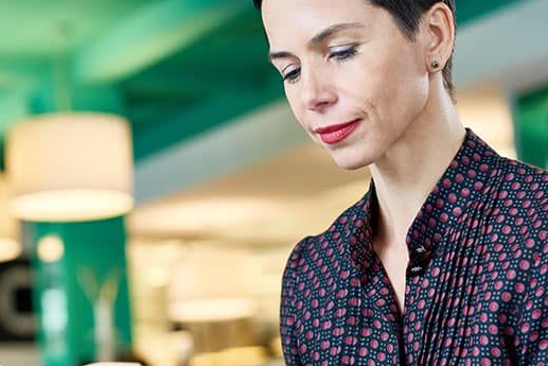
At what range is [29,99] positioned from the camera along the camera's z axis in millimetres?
9248

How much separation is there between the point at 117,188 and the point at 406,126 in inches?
198

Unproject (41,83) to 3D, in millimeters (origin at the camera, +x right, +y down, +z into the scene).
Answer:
(-1597, -687, 9008)

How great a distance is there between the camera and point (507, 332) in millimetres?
1355

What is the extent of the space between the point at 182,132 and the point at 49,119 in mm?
3352

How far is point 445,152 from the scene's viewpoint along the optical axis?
150 centimetres

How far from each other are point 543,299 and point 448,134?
0.84 feet

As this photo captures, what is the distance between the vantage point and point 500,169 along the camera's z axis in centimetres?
148

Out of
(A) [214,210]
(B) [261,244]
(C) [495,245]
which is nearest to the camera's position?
(C) [495,245]

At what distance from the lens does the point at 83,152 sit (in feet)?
20.6

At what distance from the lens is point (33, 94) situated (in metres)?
9.23

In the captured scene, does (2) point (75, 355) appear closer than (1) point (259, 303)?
Yes

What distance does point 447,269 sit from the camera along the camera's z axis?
1.42m

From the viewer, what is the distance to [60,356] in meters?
9.32

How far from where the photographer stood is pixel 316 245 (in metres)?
1.70

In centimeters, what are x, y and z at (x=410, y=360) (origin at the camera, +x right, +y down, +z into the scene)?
(15, 19, 142)

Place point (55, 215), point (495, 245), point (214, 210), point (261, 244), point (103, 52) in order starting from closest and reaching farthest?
point (495, 245)
point (55, 215)
point (103, 52)
point (214, 210)
point (261, 244)

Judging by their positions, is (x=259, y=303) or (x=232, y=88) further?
(x=259, y=303)

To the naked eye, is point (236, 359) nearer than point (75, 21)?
No

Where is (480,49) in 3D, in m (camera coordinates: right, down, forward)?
(1.07, -0.69, 6.91)

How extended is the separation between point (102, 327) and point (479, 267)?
7626mm

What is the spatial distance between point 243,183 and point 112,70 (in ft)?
4.88

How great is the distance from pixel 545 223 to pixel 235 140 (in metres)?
7.63
